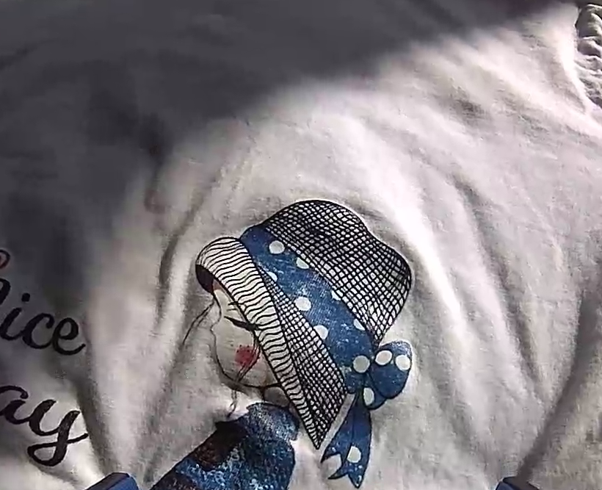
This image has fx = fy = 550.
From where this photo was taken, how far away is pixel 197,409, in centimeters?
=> Maybe 13.9 centimeters.
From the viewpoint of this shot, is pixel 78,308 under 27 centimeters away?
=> Yes
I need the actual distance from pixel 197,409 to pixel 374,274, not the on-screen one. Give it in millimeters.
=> approx 65 millimeters
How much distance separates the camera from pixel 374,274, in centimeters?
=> Depth: 16.2 centimeters.
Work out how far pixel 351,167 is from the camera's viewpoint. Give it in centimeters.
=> Around 18.4 centimeters.
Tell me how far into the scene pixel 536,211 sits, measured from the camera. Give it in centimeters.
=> Roughly 17.8 centimeters.
